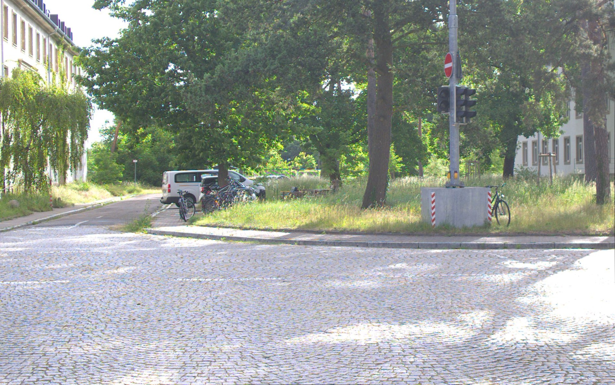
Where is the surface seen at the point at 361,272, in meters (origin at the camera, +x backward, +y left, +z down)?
(-16.73, -0.85, 1.27)

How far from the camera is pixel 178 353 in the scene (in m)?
9.23

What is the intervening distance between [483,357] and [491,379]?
0.95 meters

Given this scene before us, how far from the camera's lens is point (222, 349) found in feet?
31.0

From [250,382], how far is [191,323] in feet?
10.9

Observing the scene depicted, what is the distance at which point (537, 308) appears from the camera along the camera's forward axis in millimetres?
12496

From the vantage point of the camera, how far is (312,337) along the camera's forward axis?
33.6 ft

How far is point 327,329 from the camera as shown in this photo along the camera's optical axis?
10717 millimetres

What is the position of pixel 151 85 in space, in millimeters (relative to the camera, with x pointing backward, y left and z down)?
(-46453, 6507, -4335)

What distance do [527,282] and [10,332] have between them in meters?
7.39

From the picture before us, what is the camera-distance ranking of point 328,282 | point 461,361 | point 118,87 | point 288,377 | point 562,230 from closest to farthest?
point 288,377 < point 461,361 < point 328,282 < point 562,230 < point 118,87

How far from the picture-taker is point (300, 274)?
54.2 ft

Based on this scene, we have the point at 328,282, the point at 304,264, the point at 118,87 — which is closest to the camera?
the point at 328,282

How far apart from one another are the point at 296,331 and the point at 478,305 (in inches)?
120

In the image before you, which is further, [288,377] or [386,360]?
[386,360]

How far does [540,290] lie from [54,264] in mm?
8404

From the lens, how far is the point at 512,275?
16345 millimetres

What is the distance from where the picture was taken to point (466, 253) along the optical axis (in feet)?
68.4

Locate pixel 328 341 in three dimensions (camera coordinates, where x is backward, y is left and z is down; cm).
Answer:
(-1009, -21, 139)

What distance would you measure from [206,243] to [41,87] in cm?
3230

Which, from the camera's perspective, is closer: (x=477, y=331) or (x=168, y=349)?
(x=168, y=349)

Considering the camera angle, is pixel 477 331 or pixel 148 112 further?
pixel 148 112

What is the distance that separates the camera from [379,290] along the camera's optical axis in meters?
14.3
